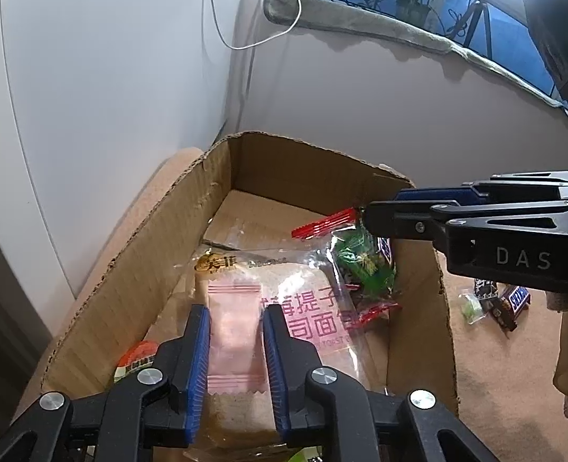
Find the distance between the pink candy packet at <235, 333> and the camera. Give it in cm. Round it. 11cm.
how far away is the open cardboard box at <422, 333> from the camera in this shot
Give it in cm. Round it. 18cm.
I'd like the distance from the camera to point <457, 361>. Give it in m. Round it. 0.21m.
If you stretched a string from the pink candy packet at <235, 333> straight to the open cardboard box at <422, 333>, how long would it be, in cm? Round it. 12cm.
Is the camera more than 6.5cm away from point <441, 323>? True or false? True.
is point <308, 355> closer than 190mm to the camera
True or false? True.
